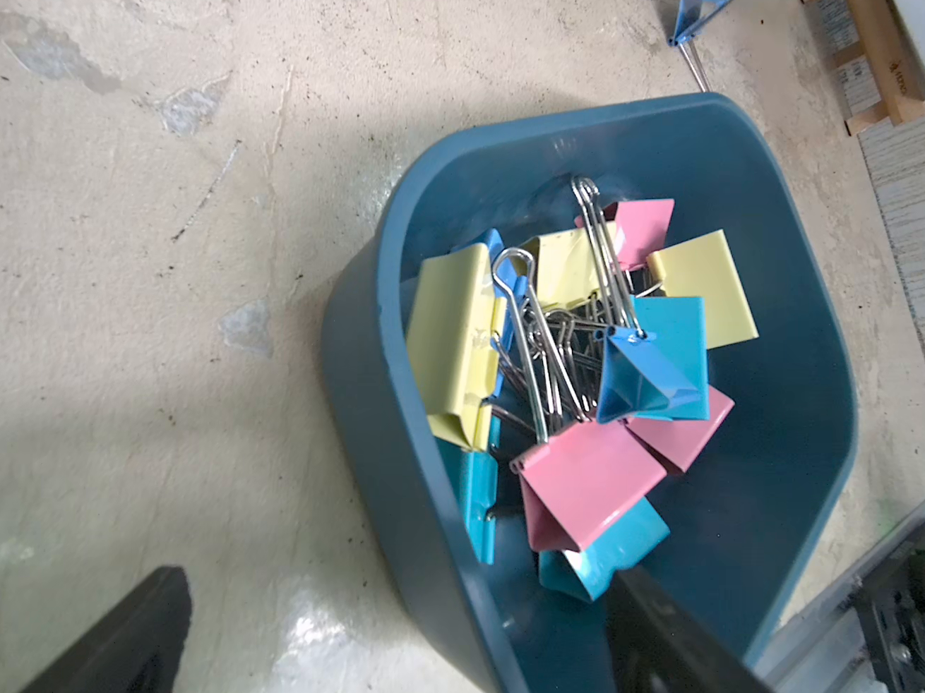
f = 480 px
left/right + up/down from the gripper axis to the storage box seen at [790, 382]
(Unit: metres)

0.175 to the right, 0.033 down

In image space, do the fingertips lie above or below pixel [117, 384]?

below

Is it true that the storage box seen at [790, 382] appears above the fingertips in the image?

yes

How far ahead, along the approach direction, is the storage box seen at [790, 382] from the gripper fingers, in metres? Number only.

0.121

